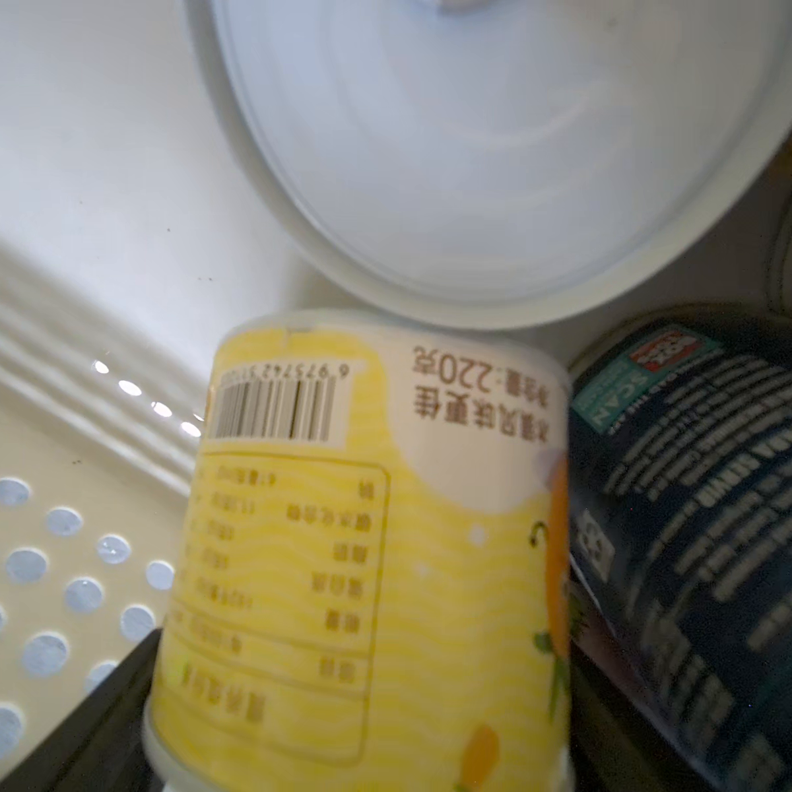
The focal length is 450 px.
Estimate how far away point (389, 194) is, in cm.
6.2
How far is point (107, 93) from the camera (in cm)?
10.2
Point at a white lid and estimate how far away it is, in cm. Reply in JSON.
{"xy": [509, 150], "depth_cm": 6.1}
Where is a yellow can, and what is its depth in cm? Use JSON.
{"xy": [364, 661], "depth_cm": 5.8}
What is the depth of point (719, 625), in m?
0.07
